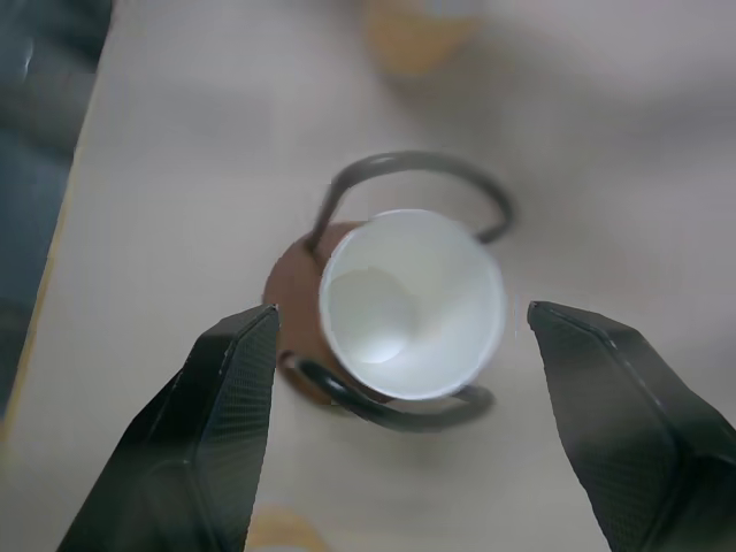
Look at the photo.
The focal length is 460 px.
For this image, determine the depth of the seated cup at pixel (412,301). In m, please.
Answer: It's roughly 0.253 metres from the lens.
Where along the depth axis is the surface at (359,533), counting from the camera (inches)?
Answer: I'd estimate 9.5 inches.
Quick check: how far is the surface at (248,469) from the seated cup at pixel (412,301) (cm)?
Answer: My estimate is 18.2 centimetres.
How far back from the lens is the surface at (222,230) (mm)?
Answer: Looks like 252 millimetres.
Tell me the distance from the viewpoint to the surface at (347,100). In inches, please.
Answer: Estimated at 11.1 inches.
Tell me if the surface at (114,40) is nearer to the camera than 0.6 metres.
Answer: Yes.
